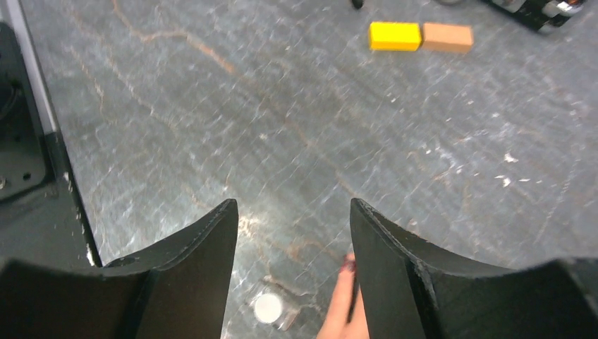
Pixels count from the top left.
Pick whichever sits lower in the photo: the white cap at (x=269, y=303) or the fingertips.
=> The white cap at (x=269, y=303)
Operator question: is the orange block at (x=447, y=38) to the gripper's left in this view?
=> No
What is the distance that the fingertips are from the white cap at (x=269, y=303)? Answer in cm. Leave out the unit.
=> 6.1
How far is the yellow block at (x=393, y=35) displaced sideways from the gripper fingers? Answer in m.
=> right by 0.100
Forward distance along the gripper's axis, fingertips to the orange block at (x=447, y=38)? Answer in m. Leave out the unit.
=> 0.223
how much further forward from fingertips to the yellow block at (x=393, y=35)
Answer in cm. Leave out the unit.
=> 22.5
